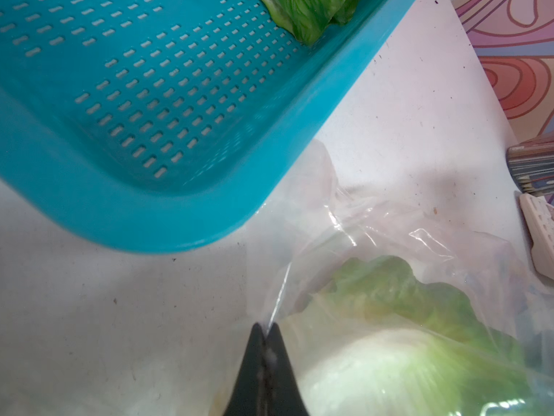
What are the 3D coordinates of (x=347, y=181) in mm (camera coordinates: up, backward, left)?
(24, -230, -65)

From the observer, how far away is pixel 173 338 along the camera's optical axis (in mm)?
139

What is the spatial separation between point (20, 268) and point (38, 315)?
0.078 feet

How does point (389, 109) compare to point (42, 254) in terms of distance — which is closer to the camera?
point (42, 254)

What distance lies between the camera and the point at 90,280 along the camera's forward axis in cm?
12.5

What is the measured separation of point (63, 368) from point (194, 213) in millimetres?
123

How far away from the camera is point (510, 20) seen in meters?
0.487

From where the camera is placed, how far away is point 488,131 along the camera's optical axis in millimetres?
414

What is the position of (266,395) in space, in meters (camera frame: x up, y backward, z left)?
(-0.048, -0.067, 0.003)

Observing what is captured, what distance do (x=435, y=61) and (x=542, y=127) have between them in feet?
0.890

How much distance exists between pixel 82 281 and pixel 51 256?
0.064ft

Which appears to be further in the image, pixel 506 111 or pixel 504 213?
pixel 506 111

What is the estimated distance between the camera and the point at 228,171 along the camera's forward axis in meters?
0.069

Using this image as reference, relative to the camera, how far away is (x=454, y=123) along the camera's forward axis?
36.7 cm

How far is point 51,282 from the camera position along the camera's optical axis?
0.385 feet

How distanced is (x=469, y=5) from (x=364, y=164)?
1.846 feet

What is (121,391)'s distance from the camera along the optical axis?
123mm

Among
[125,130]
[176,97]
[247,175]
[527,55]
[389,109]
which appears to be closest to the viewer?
[247,175]

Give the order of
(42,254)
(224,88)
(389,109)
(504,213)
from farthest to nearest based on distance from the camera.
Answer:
1. (504,213)
2. (389,109)
3. (224,88)
4. (42,254)

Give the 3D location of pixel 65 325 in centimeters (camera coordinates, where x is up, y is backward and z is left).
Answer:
(-5.5, -11.7, 10.7)

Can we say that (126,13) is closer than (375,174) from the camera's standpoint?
Yes

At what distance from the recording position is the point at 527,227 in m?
0.386

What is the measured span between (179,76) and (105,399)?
0.638ft
